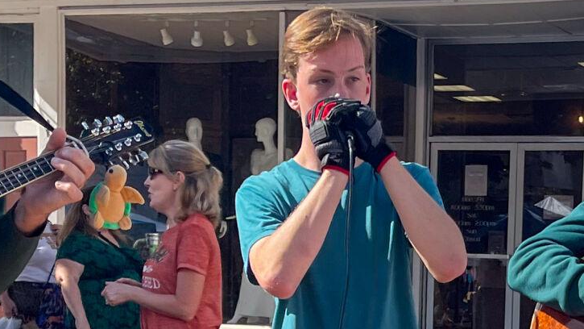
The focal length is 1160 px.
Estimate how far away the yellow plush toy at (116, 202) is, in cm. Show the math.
Edge pixels: (116, 165), (116, 230)
Physical span ~ 14.7 cm
Span in the image = 230 - 165 = 65 px
Depth = focal length * physical span / span in the image = 1160 * 14.7 / 65 = 262.3 cm
